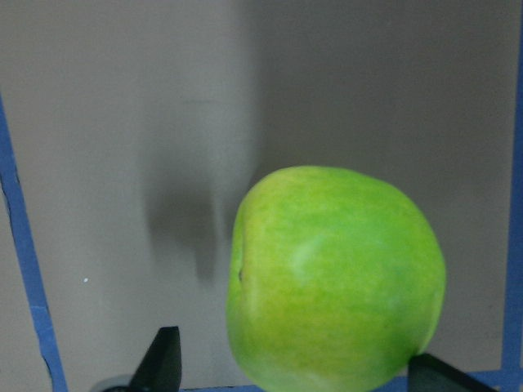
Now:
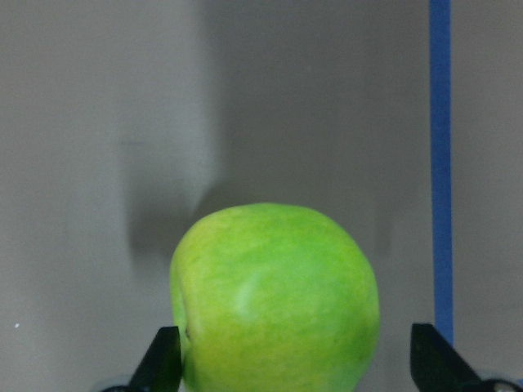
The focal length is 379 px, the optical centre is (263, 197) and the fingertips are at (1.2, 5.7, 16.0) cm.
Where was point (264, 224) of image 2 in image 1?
[339, 190]
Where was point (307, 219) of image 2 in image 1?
[386, 195]
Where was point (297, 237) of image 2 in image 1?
[370, 211]
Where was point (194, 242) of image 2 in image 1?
[264, 192]
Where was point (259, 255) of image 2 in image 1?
[327, 220]
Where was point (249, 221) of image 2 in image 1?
[324, 184]
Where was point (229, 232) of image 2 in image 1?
[301, 189]
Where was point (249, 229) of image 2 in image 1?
[322, 192]
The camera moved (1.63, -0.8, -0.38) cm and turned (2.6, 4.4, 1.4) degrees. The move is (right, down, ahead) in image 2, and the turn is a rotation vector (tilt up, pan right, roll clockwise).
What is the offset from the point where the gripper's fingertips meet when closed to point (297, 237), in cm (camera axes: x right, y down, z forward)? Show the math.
Same point in image 1: (370, 211)
Lens distortion: small
Without the rotation = (370, 211) rotated by (-2.6, -4.4, -1.4) degrees = (340, 226)
Disparity in x = 340 - 297 = 43 px
Pixels from centre = 340 - 263 = 77 px
Depth = (focal length · move right - pixels from centre · move ahead) / disparity = (379 · 1.63 - 77 · (-0.38)) / 43 = (617.77 - (-29.26)) / 43 = 647.03 / 43 = 15.0 cm
Right of the camera = (x - centre x) · depth / focal length = (297 - 263) · 15.0 / 379 = 1.3 cm
Down from the camera = (y - centre y) · depth / focal length = (237 - 197) · 15.0 / 379 = 1.6 cm
Offset = (right, down, depth) - fingertips = (1.3, 1.6, 15.0) - (1.2, 5.7, 16.0) = (0.1, -4.1, -1.0) cm
Between the fingers? no
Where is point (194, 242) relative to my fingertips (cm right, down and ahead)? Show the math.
Same point in image 1: (264, 192)
Lens distortion: small
Without the rotation = (264, 192) rotated by (-2.6, -4.4, -1.4) degrees = (235, 210)
Disparity in x = 235 - 194 = 41 px
Pixels from centre = 235 - 263 = -28 px
Depth = (focal length · move right - pixels from centre · move ahead) / disparity = (379 · 1.63 - (-28) · (-0.38)) / 41 = (617.77 - 10.64) / 41 = 607.13 / 41 = 14.8 cm
Right of the camera = (x - centre x) · depth / focal length = (194 - 263) · 14.8 / 379 = -2.7 cm
Down from the camera = (y - centre y) · depth / focal length = (242 - 197) · 14.8 / 379 = 1.8 cm
Offset = (right, down, depth) - fingertips = (-2.7, 1.8, 14.8) - (1.2, 5.7, 16.0) = (-3.9, -3.9, -1.2) cm
Between the fingers? no
